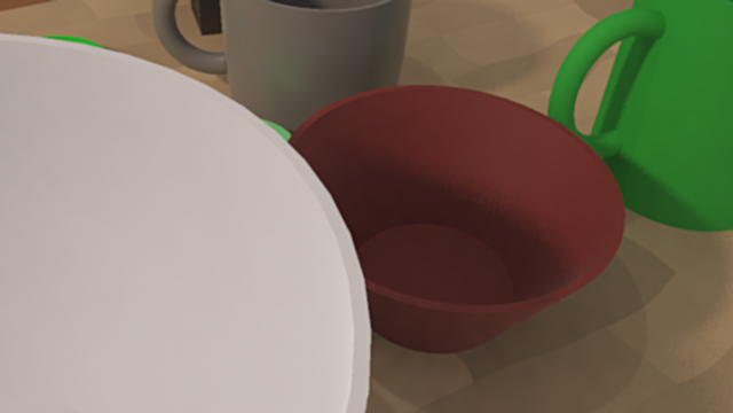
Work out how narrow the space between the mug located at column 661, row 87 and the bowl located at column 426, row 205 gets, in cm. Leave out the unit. 1.0
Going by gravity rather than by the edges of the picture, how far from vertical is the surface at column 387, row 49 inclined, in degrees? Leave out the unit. 1
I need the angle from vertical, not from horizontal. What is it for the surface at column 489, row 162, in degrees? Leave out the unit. 27
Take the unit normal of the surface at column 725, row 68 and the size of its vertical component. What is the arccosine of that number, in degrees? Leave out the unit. 90
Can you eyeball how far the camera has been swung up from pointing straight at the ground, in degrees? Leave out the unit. 49
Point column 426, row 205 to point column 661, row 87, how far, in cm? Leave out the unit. 9.7
